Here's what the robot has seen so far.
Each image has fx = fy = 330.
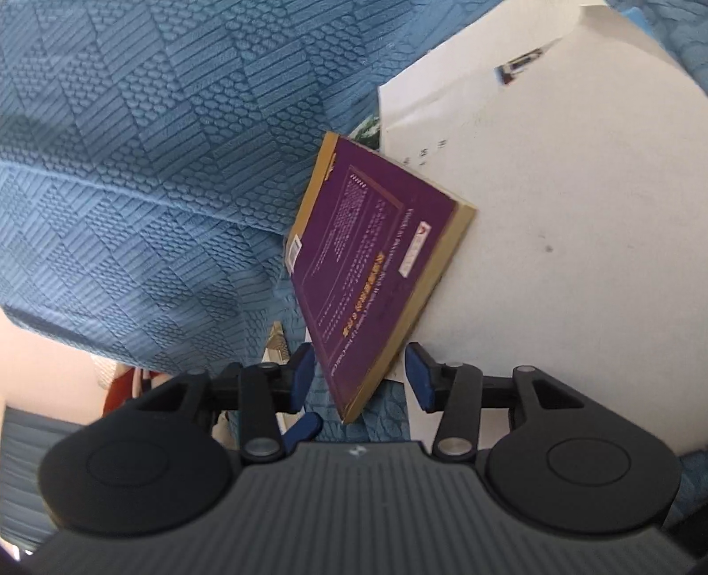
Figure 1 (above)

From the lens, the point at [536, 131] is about 5 inches away.
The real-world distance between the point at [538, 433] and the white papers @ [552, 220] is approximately 4 inches.
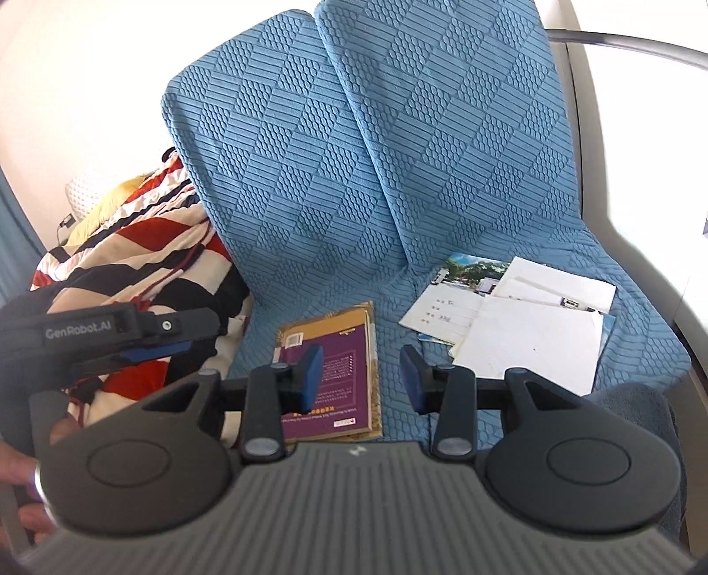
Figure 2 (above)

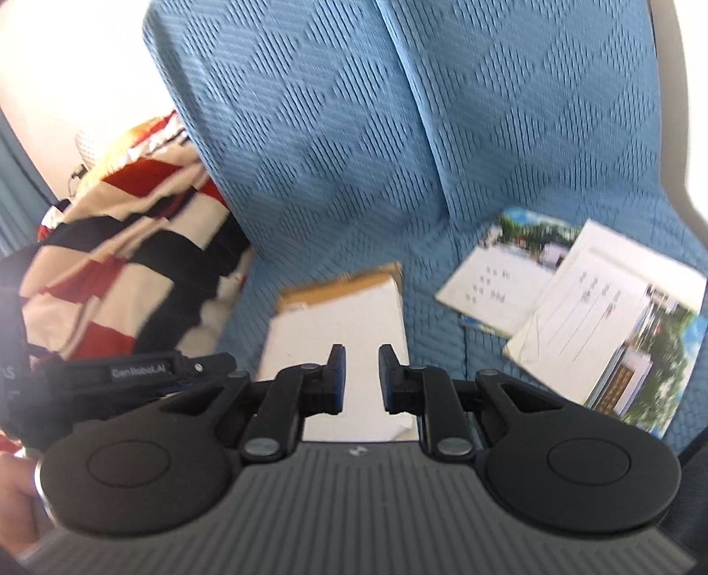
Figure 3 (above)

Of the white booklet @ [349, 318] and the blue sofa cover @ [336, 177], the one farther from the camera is the blue sofa cover.
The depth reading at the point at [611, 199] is 14 inches.
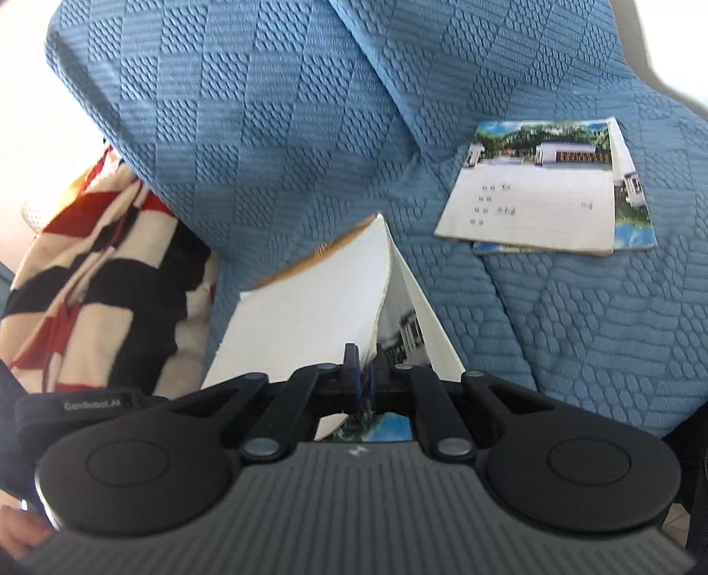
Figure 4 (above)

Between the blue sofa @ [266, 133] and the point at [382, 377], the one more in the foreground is the point at [382, 377].
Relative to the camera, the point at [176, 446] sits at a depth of 2 inches.
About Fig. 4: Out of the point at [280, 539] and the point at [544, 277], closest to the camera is the point at [280, 539].
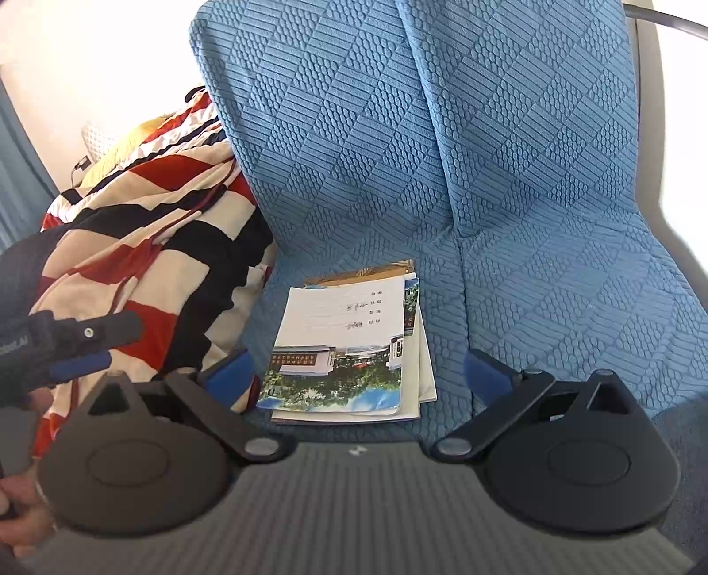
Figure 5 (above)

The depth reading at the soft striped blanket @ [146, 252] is 19 inches.
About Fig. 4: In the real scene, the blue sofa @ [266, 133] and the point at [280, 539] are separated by 17 inches, point to point.
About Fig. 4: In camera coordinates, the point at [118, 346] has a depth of 12 inches.
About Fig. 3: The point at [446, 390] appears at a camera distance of 3 inches.
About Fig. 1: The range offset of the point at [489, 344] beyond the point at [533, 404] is 3 inches.
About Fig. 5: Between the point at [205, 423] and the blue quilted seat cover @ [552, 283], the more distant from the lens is the blue quilted seat cover @ [552, 283].
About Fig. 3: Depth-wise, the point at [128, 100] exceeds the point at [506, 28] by 40 inches.
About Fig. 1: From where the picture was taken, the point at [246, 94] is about 10 inches away.
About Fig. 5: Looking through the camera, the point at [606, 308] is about 13 inches away.
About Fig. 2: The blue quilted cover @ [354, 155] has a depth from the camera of 21 inches.
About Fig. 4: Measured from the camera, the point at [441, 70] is 12 inches away.
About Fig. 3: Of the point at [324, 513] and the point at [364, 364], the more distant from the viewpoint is the point at [364, 364].
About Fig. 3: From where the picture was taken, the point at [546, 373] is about 10 inches away.
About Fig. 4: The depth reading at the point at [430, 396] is 3 inches.
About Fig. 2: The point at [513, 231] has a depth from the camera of 22 inches.
